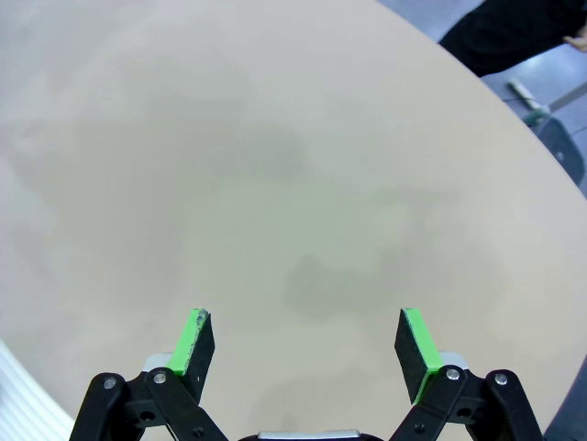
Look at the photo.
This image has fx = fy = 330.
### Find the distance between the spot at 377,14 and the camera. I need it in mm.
330

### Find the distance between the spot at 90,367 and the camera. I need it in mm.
260

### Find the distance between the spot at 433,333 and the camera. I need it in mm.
292

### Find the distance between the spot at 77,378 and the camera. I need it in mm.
256

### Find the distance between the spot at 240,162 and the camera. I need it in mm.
294

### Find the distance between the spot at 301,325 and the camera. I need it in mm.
283

